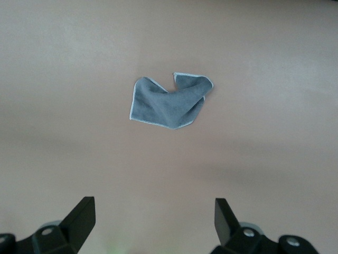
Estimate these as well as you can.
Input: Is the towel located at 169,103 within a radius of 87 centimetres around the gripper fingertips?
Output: yes
